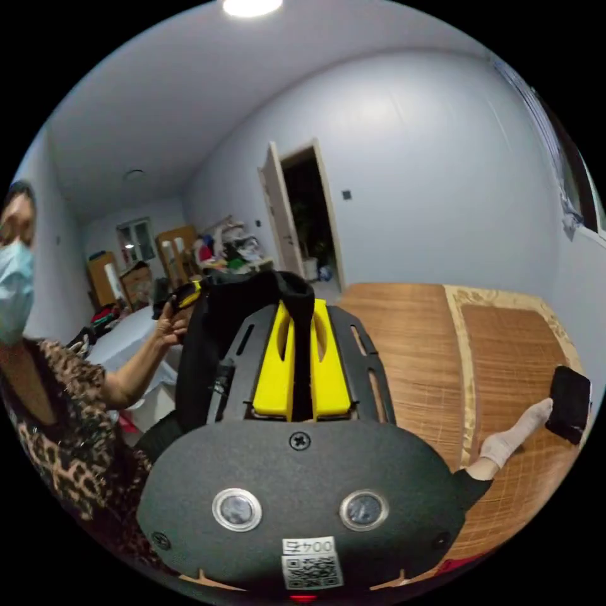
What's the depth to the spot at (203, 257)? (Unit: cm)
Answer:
389.3
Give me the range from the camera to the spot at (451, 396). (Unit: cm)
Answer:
63.4
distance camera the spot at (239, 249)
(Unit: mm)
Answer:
3673
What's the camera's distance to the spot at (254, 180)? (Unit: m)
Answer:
3.250
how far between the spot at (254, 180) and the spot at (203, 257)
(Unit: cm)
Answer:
222.0
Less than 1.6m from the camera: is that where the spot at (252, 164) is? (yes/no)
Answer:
no
